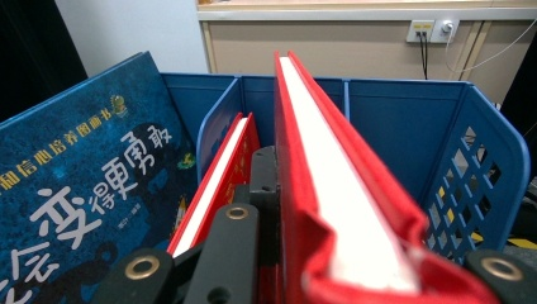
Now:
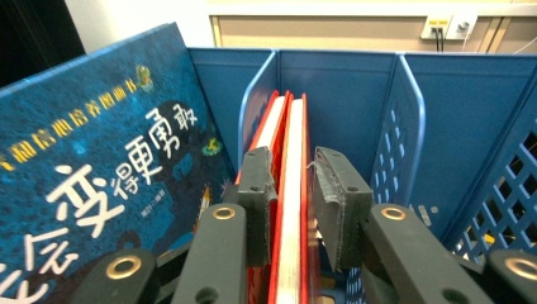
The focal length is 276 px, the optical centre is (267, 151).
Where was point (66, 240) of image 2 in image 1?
[48, 252]
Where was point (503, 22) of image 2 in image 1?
[484, 25]
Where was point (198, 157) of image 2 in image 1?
[173, 172]
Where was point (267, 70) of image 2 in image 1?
[229, 95]
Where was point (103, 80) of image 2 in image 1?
[79, 112]
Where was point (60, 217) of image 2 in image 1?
[42, 233]
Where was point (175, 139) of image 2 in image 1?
[150, 157]
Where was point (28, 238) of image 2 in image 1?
[14, 253]
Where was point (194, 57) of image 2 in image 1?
[168, 81]
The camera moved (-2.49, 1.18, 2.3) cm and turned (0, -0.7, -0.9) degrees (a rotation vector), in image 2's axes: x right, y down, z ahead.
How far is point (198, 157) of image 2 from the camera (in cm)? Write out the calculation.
Match in image 1: (173, 172)
Lens distortion: small
Without the rotation = (173, 172) rotated by (0, 0.7, 0.9) degrees = (176, 170)
Shift in x = 176 - 198 = -22 px
Pixels from centre = 176 - 267 = -91 px
Depth = (focal length * move right - pixels from centre * move ahead) / shift = (276 * (-2.49) - (-91) * 2.3) / (-22) = (-687.24 - (-209.3)) / (-22) = -477.94 / (-22) = 21.7 cm
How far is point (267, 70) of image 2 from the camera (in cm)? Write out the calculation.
Match in image 1: (229, 95)
Lens distortion: small
Without the rotation = (229, 95) rotated by (0, 0.7, 0.9) degrees = (233, 95)
Shift in x = 233 - 267 = -34 px
Pixels from centre = 233 - 267 = -34 px
Depth = (focal length * move right - pixels from centre * move ahead) / shift = (276 * (-2.49) - (-34) * 2.3) / (-34) = (-687.24 - (-78.2)) / (-34) = -609.04 / (-34) = 17.9 cm
